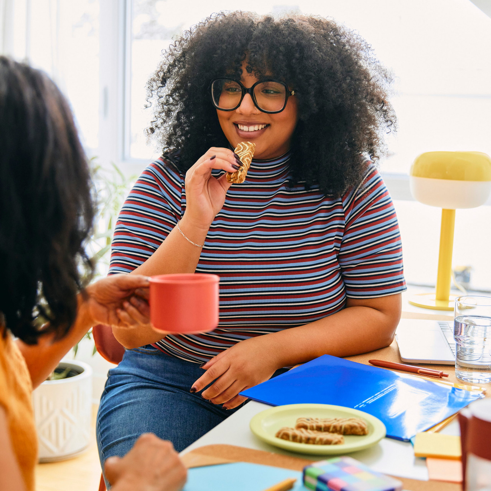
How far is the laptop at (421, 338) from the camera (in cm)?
134.2
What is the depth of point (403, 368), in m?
1.150
